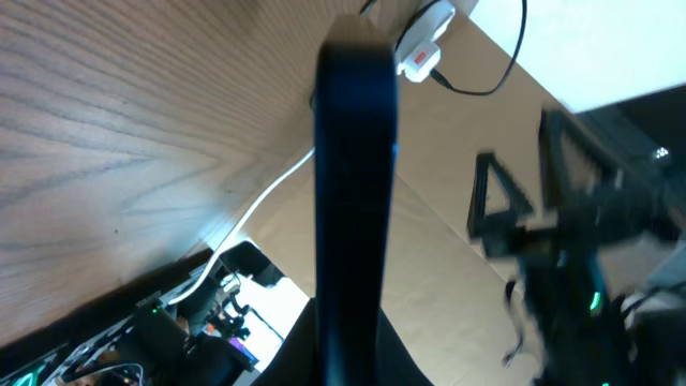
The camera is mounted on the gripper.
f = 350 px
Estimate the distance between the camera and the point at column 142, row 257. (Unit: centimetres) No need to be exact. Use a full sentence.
The range from the camera to the point at column 142, row 257 is 35cm.
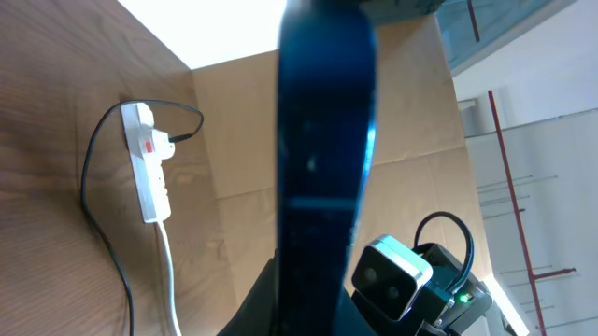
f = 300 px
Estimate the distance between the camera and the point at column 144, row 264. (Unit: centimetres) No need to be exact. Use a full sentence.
The range from the camera to the point at column 144, row 264 is 48cm.
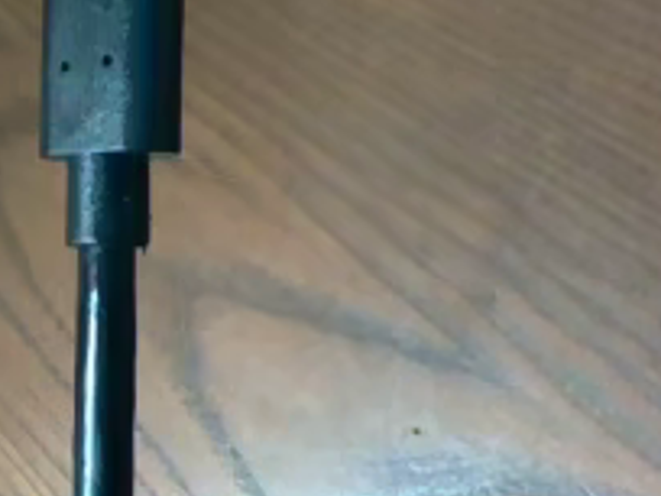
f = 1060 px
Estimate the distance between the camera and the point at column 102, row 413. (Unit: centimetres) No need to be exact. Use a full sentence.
The range from the camera to the point at column 102, row 413 is 9cm.
